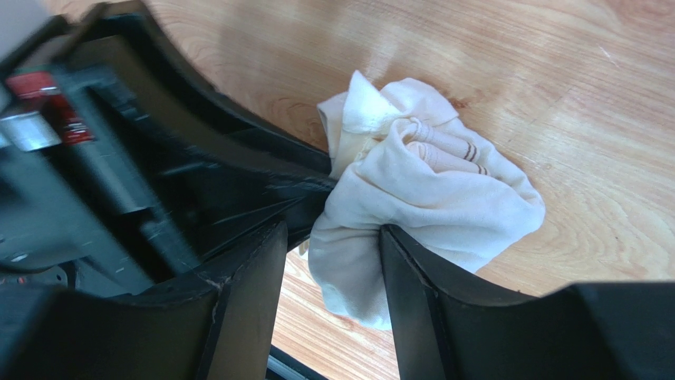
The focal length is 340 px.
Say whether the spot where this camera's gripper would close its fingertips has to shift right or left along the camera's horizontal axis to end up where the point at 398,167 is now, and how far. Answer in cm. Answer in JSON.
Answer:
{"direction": "right", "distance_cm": 2.5}

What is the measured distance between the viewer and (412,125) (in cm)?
13.4

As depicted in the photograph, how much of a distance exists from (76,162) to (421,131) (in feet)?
0.375

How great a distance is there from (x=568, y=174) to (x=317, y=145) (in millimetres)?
118

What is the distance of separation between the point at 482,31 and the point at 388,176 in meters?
0.074

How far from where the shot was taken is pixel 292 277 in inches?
8.79

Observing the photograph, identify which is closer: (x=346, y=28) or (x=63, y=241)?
(x=63, y=241)

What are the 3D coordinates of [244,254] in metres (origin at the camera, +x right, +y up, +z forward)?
(-0.027, -0.020, 0.102)

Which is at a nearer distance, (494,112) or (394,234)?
(394,234)

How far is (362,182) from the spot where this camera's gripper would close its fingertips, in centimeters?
2.7

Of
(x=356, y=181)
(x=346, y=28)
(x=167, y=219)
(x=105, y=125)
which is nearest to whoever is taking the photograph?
(x=105, y=125)

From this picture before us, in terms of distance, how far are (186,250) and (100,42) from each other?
67 mm

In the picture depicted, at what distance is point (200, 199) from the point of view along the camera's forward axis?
127 mm

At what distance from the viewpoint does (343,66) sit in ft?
0.542

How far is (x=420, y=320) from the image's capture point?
8.2 centimetres

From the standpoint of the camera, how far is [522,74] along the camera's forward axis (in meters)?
0.140

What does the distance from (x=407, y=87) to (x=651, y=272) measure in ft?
0.439

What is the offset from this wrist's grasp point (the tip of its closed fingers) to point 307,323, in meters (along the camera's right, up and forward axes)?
(-0.017, -0.076, 0.084)

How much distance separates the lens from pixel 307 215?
0.151 m

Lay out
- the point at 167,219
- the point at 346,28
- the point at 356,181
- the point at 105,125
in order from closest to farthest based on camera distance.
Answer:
the point at 105,125
the point at 167,219
the point at 356,181
the point at 346,28

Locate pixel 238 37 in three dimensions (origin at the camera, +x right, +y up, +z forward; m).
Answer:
(-0.050, 0.080, 0.180)

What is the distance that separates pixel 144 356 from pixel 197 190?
8.1cm

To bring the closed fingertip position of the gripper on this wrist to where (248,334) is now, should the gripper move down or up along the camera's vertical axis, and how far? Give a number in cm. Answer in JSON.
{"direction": "down", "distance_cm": 2.4}

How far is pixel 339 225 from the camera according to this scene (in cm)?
14.2

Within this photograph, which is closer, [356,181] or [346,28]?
[356,181]

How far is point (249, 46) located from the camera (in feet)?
0.588

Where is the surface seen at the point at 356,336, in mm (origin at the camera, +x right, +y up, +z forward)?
(15, -97, 221)
